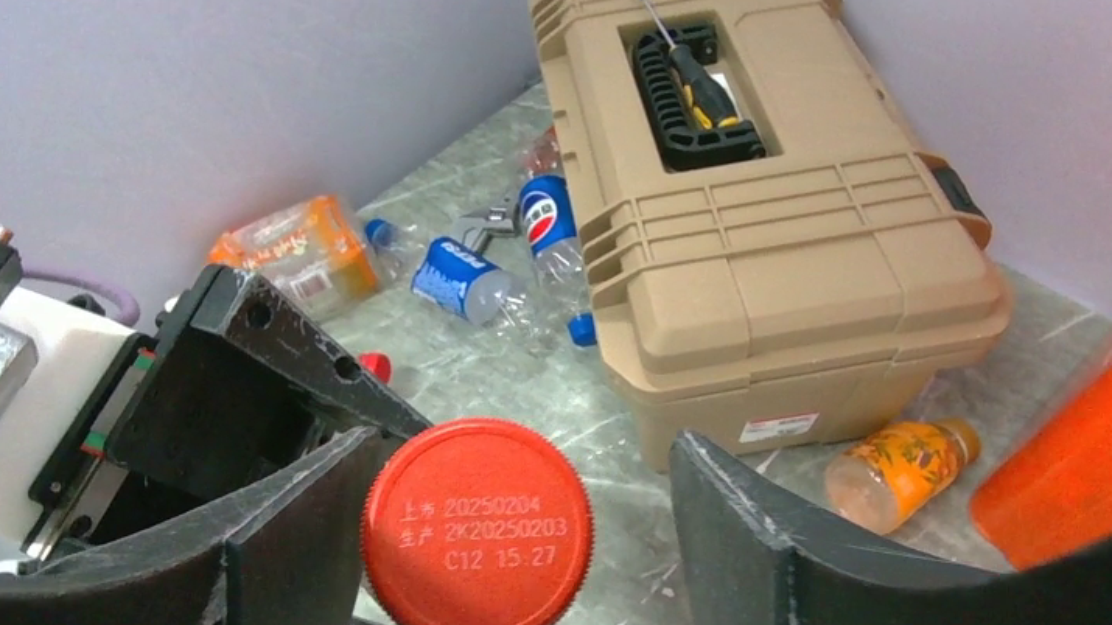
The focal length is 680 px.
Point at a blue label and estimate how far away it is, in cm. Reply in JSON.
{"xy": [450, 269], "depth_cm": 62.9}
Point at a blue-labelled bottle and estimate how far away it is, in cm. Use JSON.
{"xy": [542, 199], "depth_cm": 64.8}
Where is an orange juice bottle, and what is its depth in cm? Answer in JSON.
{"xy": [904, 464], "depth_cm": 47.0}
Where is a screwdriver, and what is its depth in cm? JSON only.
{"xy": [711, 106], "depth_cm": 45.9}
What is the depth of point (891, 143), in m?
0.431
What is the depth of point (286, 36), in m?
0.609
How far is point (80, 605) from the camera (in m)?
0.054
